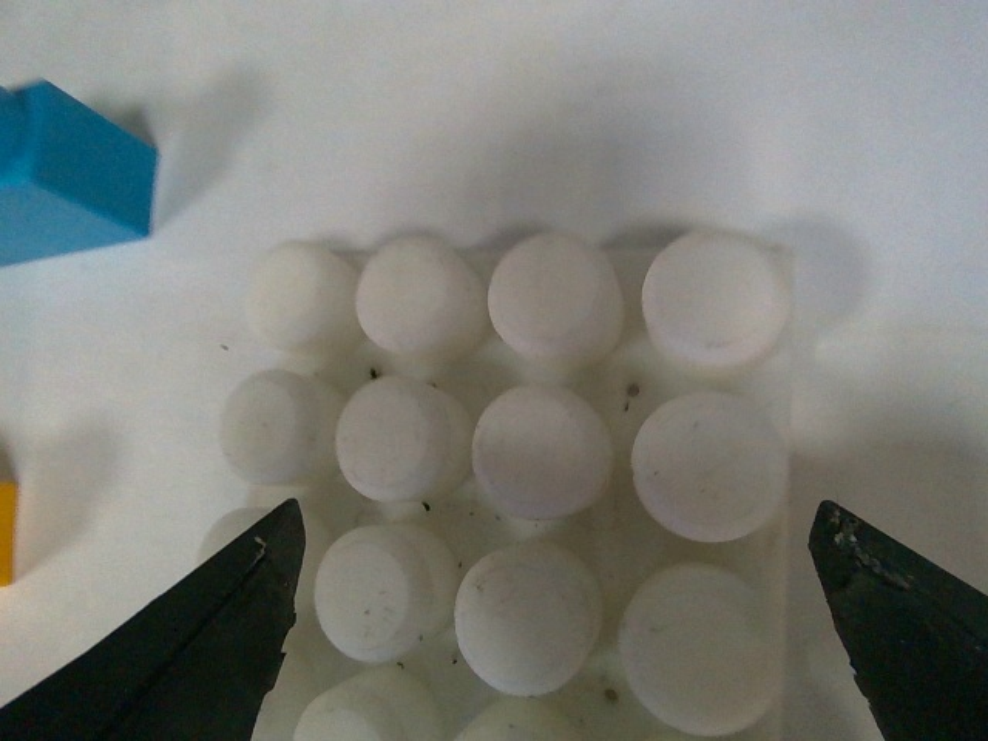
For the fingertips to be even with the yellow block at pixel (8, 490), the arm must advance 7.6 centimetres.
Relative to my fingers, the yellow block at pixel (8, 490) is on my left.
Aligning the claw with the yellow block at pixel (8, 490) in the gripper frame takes 16.6 centimetres left and 6.0 centimetres down.
